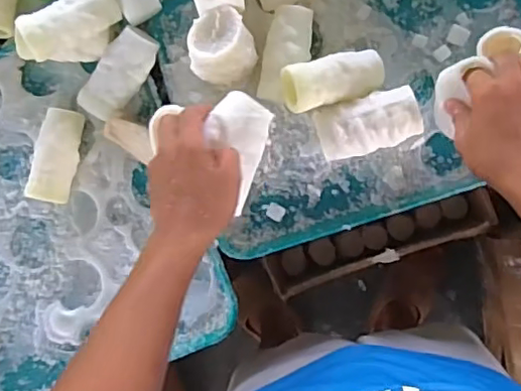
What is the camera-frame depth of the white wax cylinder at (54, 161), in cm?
71.2
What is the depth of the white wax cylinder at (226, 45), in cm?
66.8
